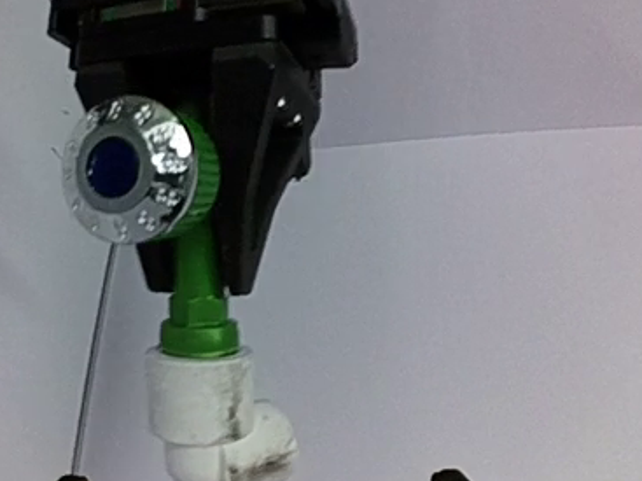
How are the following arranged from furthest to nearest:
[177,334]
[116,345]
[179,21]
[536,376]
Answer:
[116,345], [536,376], [177,334], [179,21]

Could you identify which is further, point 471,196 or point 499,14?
point 471,196

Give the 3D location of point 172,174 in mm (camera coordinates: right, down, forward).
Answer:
(-36, -16, 144)

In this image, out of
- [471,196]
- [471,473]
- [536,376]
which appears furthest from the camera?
[471,196]

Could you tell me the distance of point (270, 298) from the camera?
82.7cm

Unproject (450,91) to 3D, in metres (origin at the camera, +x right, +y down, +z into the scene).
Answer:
(0.198, -0.221, 0.879)

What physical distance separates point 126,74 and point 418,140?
2.689ft

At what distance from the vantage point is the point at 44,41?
2.151ft

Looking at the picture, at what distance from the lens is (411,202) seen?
0.894m

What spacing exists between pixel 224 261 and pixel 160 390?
0.048 m

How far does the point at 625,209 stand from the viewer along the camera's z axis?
84.2 cm

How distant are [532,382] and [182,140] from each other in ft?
2.245

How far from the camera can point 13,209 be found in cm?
58.6

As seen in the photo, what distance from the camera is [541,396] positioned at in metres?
0.712

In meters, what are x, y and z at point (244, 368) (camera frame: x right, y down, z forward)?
(-0.025, 0.043, 0.197)

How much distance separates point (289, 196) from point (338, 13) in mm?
749

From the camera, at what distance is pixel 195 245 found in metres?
0.191

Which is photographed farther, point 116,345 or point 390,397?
point 116,345

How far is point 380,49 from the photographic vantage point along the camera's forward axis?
31.84 inches

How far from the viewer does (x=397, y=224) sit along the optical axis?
0.875m

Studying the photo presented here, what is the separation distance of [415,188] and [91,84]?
0.759 metres

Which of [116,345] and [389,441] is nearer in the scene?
[389,441]

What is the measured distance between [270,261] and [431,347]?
0.846ft
